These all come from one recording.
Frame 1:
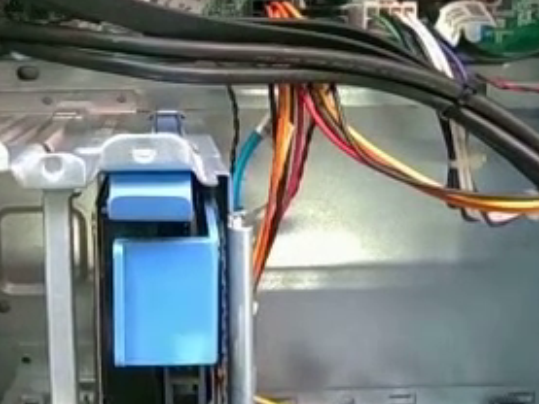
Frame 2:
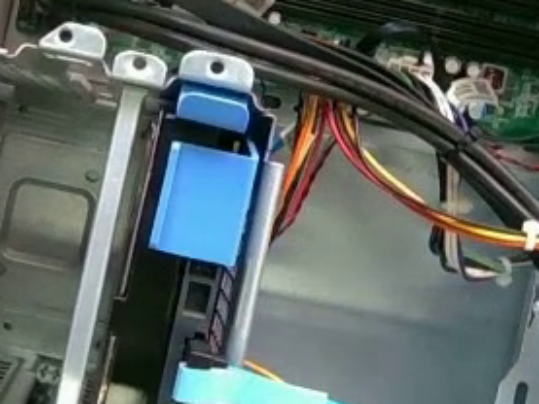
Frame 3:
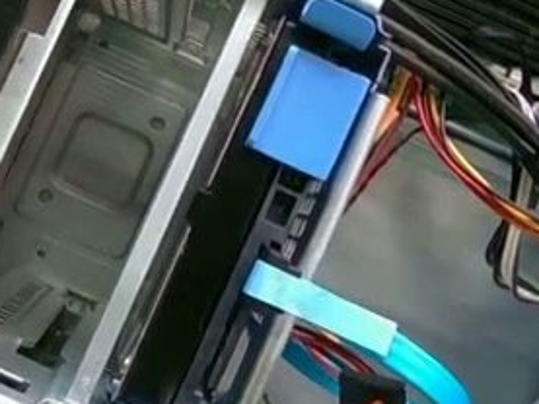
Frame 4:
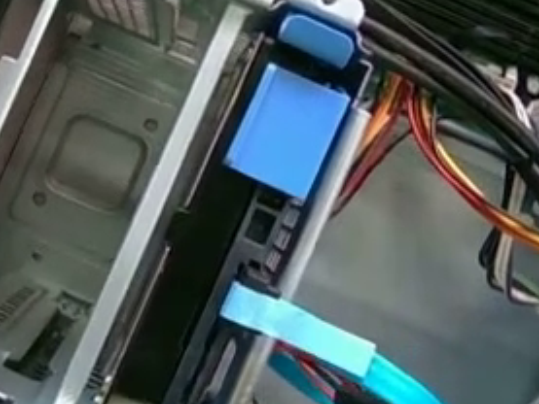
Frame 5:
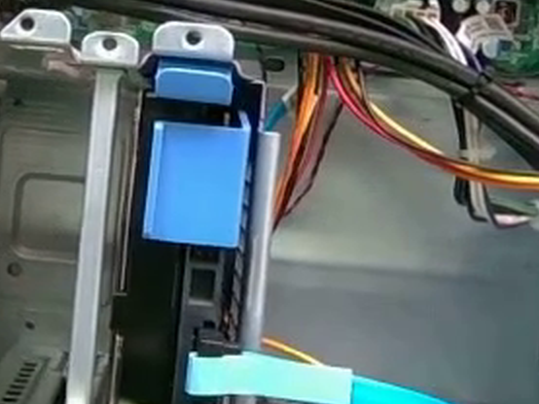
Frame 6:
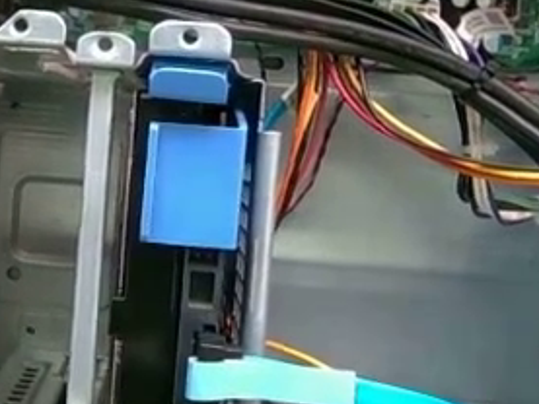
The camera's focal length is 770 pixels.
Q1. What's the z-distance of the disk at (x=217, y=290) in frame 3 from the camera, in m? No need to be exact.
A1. The distance between the lens and the disk at (x=217, y=290) in frame 3 is 0.18 m.

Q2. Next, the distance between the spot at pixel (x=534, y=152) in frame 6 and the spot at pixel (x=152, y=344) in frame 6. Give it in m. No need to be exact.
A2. Going straight from the spot at pixel (x=534, y=152) in frame 6 to the spot at pixel (x=152, y=344) in frame 6 covers 0.14 m.

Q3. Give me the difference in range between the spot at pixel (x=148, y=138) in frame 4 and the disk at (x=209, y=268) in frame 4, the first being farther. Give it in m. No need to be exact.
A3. Relative to the disk at (x=209, y=268) in frame 4, the spot at pixel (x=148, y=138) in frame 4 is further back by 0.14 m.

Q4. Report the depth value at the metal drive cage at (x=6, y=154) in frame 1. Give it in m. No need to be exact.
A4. The metal drive cage at (x=6, y=154) in frame 1 lies at roughly 0.14 m from the camera.

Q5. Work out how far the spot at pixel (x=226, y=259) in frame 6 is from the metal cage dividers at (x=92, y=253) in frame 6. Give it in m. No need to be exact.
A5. In the real scene, the spot at pixel (x=226, y=259) in frame 6 and the metal cage dividers at (x=92, y=253) in frame 6 are separated by 0.03 m, point to point.

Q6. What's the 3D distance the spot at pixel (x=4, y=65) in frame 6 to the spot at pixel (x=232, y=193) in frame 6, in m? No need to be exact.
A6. Measured in 3D, the distance from the spot at pixel (x=4, y=65) in frame 6 to the spot at pixel (x=232, y=193) in frame 6 is 0.08 m.

